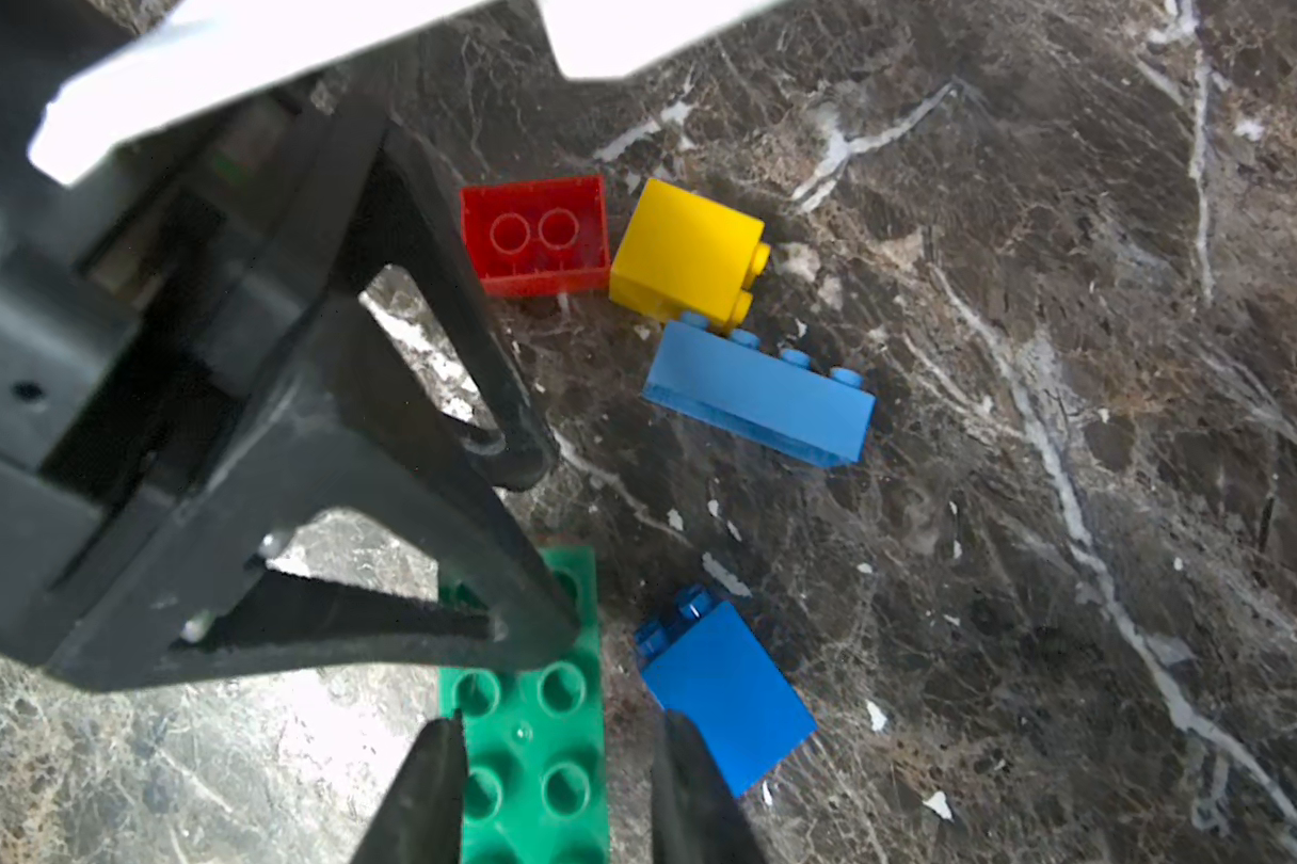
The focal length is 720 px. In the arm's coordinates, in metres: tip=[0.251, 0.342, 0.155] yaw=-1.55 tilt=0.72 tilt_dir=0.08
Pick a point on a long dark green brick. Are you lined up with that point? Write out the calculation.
Long dark green brick: at (534, 748)
Where the gripper would land, going straight down: (559, 692)
Error right in the image ≈ -0.004 m
Error up in the image ≈ -0.009 m
Image right, in the arm's axes = (cos(yaw), sin(yaw)) = (cos(-1.55), sin(-1.55)) = (0.021, -1.000)
Image up, in the arm's axes = (-sin(yaw), cos(yaw)) = (1.000, 0.021)
Move = error right × image right + error up × image up = -0.004 × (0.021, -1.000) + (-0.009) × (1.000, 0.021) = (-0.009, 0.004) m
Goal = tip + move = (0.251, 0.342) + (-0.009, 0.004) = (0.242, 0.346) m
Distance to move = √((-0.009)² + 0.004²) = 0.010 m
Lined up (within 0.02 m)? 0.010 < 0.02, so yes
